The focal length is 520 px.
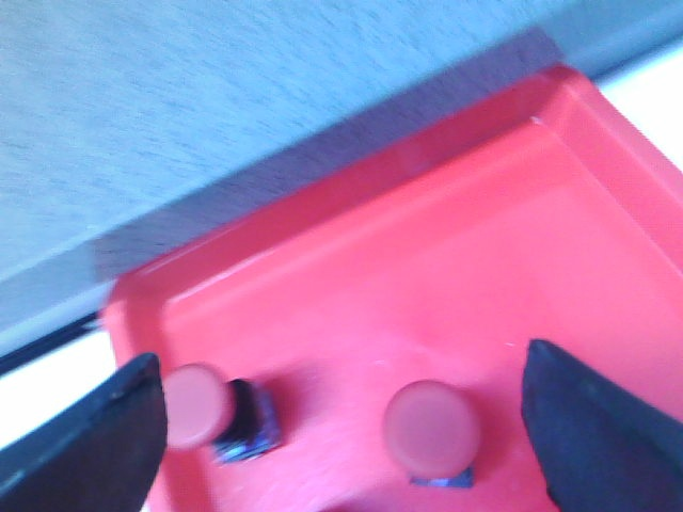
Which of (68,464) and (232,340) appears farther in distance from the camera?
(232,340)

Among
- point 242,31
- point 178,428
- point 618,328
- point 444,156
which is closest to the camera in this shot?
point 178,428

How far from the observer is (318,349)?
0.31m

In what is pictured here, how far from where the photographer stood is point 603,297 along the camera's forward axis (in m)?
0.29

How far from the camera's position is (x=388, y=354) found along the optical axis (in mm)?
303

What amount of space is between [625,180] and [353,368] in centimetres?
18.7

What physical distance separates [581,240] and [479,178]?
2.81 inches

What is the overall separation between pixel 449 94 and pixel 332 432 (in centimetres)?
19.6

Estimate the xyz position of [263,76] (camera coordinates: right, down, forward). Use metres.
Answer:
(-0.042, -0.093, 0.293)

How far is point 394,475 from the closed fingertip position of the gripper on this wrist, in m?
0.18

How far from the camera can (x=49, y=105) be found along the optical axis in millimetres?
321

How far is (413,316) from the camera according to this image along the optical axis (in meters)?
0.31

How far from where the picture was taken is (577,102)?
31.3cm

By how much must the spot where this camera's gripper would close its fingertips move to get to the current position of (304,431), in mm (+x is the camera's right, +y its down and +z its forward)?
(-22, 73, 177)

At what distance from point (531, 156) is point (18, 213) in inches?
11.92

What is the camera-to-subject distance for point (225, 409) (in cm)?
23.4

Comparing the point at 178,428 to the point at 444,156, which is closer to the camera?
the point at 178,428

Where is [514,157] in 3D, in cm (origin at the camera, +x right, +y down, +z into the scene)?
(11.4, -5.6, 33.9)

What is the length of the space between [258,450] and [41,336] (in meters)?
0.18

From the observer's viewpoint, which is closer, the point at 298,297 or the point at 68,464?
the point at 68,464

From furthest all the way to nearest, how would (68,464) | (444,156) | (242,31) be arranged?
(444,156) > (242,31) > (68,464)

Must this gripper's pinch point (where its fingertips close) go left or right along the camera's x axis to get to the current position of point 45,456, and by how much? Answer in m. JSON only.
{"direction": "left", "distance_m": 0.045}

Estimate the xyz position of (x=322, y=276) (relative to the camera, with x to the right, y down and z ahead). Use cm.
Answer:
(-1.0, 2.1, 33.4)

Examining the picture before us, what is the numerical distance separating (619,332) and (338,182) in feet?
0.57

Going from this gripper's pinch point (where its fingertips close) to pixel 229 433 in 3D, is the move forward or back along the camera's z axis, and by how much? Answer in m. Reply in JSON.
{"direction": "forward", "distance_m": 0.141}

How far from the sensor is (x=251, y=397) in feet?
0.90

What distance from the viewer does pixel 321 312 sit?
32.4cm
